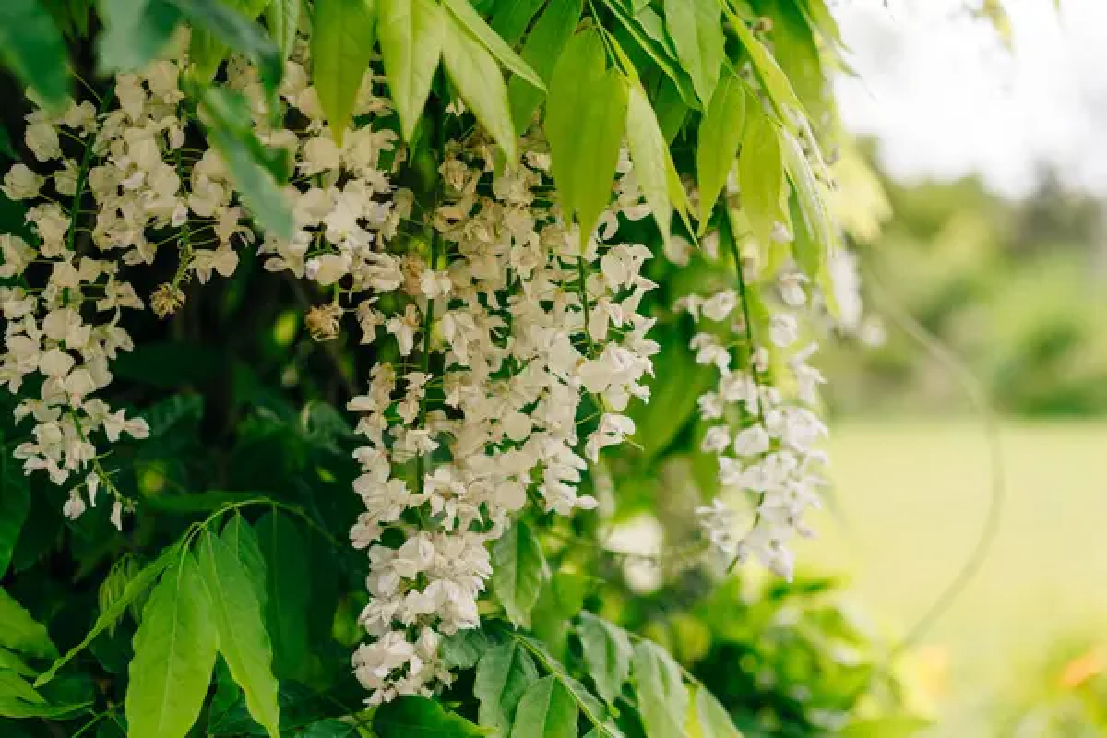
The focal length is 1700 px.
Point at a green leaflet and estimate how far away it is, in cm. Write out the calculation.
Position in the image: (585, 130)
Edges: (582, 248), (587, 30)
Apparent span = sqrt((587 - 582)**2 + (248 - 30)**2) = 218 px
Actual span ~ 7.2 cm
Depth = focal length * actual span / apparent span = 1700 * 7.2 / 218 = 56.1 cm
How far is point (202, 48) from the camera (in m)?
0.55
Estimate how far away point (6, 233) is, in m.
0.64
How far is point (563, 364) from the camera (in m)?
0.60
